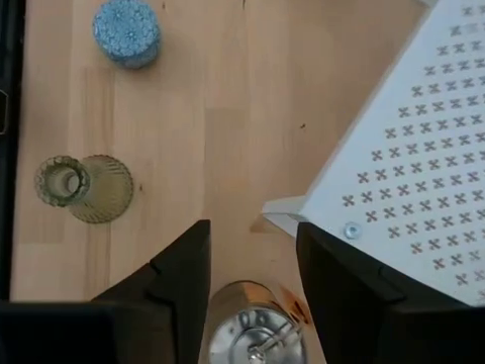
From the jaws, the stand at 451,152 is off to the right as seen in the photo.
Moving the silver holder at 254,326 over to the stand at 451,152 requires a horizontal shift in the frame to the right.
The vertical direction in the picture that takes the stand at 451,152 to the silver holder at 254,326 is down.
